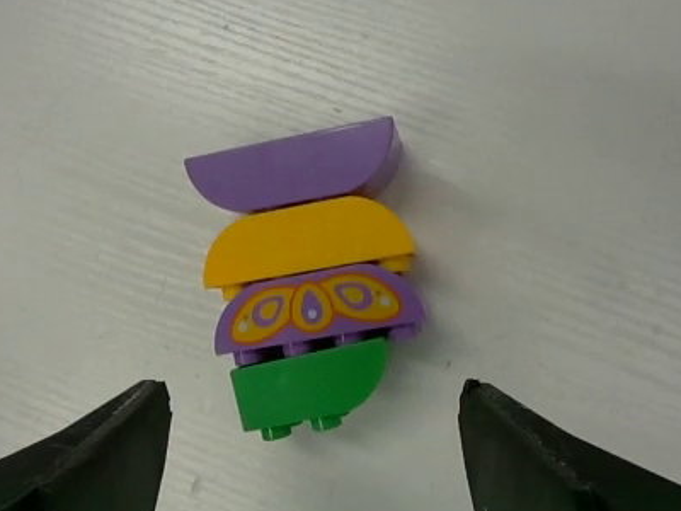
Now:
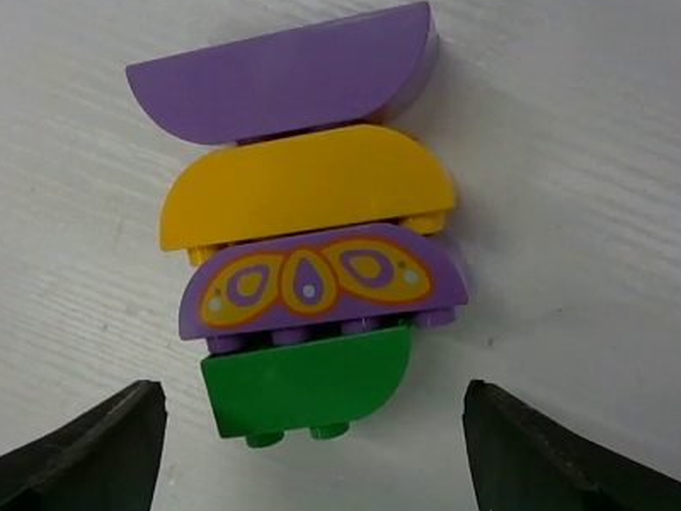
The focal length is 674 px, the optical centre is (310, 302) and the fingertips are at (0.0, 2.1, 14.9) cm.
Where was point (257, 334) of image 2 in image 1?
[273, 348]
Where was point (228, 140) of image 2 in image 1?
[255, 208]
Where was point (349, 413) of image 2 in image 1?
[342, 406]
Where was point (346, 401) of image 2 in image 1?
[339, 397]
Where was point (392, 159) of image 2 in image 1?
[370, 217]
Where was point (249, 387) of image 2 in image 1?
[266, 389]
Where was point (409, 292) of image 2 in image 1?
[384, 312]
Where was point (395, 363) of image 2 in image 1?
[375, 366]
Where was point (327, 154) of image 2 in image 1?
[324, 216]
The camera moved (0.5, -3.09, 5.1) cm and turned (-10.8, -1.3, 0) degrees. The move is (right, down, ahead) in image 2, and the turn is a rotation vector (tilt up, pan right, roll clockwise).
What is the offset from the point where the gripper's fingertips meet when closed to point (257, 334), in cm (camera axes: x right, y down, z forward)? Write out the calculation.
Match in image 1: (273, 348)
Lens distortion: small
Without the rotation = (273, 348) rotated by (10.8, 1.3, 0) degrees = (288, 221)
Parallax in y = 221 - 334 = -113 px
Pixels from centre = 221 - 302 = -81 px
Depth = (focal length · move down - pixels from centre · move ahead) / parallax = (674 · (-3.09) - (-81) · 5.1) / (-113) = (-2082.66 - (-413.1)) / (-113) = -1669.56 / (-113) = 14.8 cm
Right of the camera = (x - centre x) · depth / focal length = (257 - 310) · 14.8 / 674 = -1.2 cm
Down from the camera = (y - centre y) · depth / focal length = (334 - 302) · 14.8 / 674 = 0.7 cm
From the fingertips = (right, down, depth) - fingertips = (-1.2, 0.7, 14.8) - (0.0, 2.1, 14.9) = (-1.2, -1.4, -0.1) cm
Would closing now pinch that exact spot? maybe
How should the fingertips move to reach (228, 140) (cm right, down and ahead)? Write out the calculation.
Match in image 1: (255, 208)
Lens distortion: small
Without the rotation = (255, 208) rotated by (10.8, 1.3, 0) degrees = (268, 74)
Parallax in y = 74 - 140 = -66 px
Pixels from centre = 74 - 302 = -228 px
Depth = (focal length · move down - pixels from centre · move ahead) / parallax = (674 · (-3.09) - (-228) · 5.1) / (-66) = (-2082.66 - (-1162.8)) / (-66) = -919.86 / (-66) = 13.9 cm
Right of the camera = (x - centre x) · depth / focal length = (228 - 310) · 13.9 / 674 = -1.7 cm
Down from the camera = (y - centre y) · depth / focal length = (140 - 302) · 13.9 / 674 = -3.3 cm
From the fingertips = (right, down, depth) - fingertips = (-1.7, -3.3, 13.9) - (0.0, 2.1, 14.9) = (-1.7, -5.4, -1.0) cm
Would closing now pinch that exact spot? no
